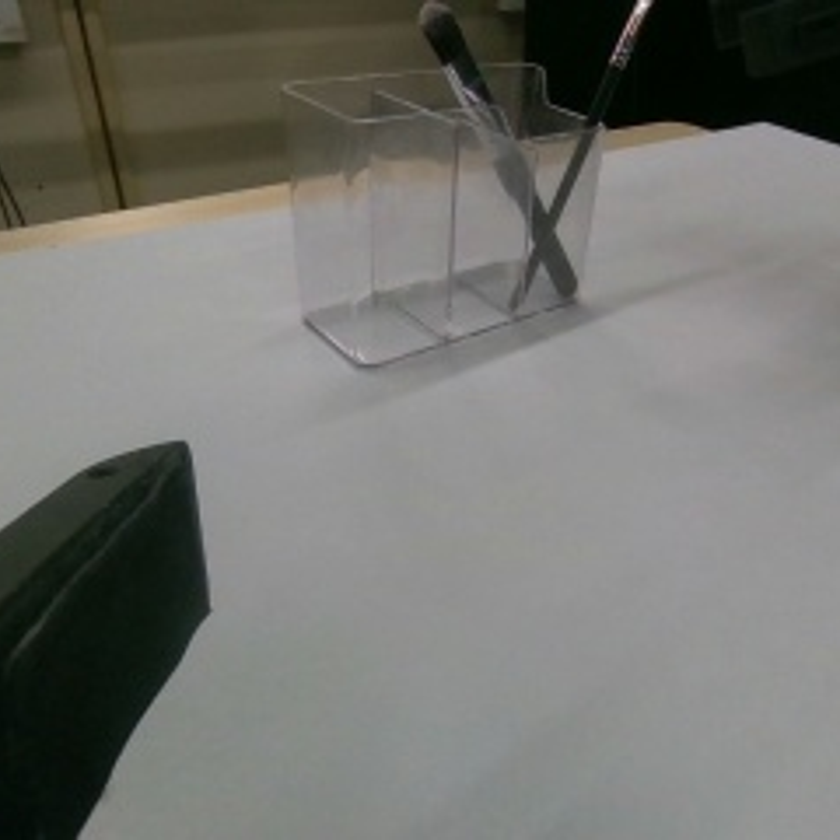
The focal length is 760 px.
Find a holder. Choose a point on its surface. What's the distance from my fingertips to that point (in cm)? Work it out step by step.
Where the fingertips would meet: pixel (545, 470), depth ~ 11.4 cm
Holder: pixel (369, 211), depth ~ 27.6 cm
Ahead = object depth - fingertip depth = 27.6 - 11.4 = 16.2 cm
Right of the fingertips ~ -5.0 cm
Down from the fingertips ~ -8.3 cm
Distance = sqrt(ahead**2 + right**2 + down**2) = sqrt(16.2**2 + (-5.0)**2 + (-8.3)**2) = 18.9 cm
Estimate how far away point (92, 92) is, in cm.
131.6
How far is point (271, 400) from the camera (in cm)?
29.2
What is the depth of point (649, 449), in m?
0.282
